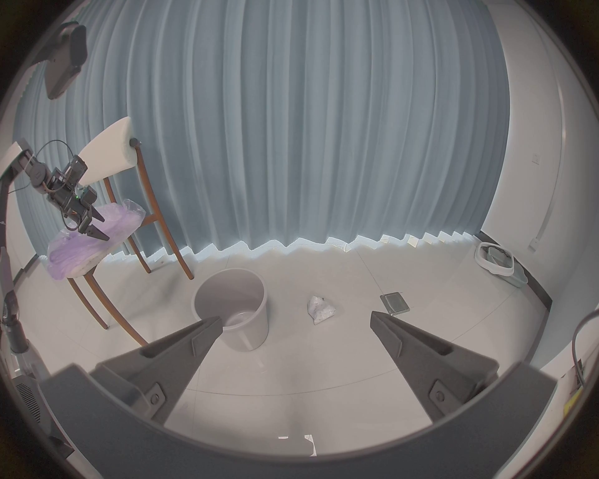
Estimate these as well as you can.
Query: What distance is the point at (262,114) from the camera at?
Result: About 0.607 m.
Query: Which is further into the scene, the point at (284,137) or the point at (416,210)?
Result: The point at (416,210).
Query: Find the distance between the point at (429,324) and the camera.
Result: About 0.520 m.
